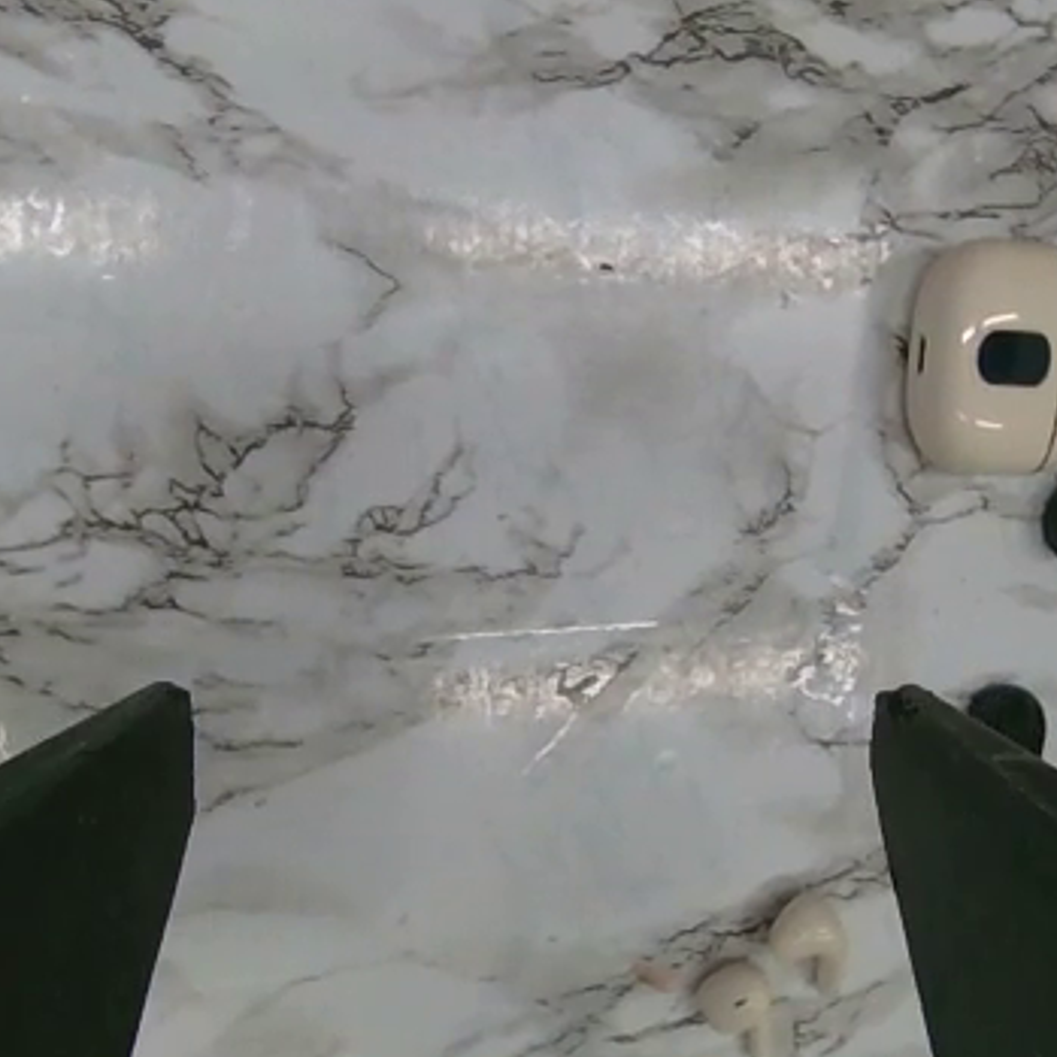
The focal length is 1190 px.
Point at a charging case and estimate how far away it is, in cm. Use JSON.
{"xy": [1003, 361], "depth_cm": 26.2}
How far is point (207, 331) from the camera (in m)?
0.227
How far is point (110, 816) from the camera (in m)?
0.122
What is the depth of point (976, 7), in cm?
27.1
